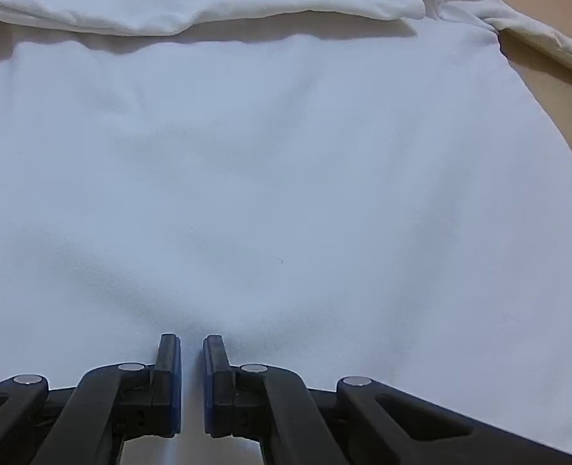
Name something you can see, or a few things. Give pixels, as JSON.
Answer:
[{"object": "white shirt", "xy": [238, 189]}]

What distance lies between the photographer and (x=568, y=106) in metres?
0.433

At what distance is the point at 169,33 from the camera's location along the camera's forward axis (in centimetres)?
23.9

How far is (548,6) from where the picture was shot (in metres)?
0.645

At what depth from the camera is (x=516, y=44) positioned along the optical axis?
0.459 meters

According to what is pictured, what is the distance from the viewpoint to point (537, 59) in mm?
467
